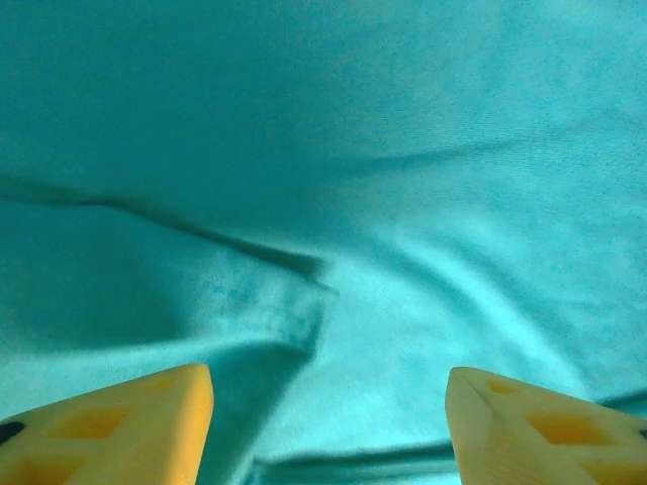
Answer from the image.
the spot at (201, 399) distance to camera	3in
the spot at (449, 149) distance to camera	5in
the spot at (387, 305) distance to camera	5in
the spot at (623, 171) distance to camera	5in
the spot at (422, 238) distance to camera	5in
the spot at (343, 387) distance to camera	5in
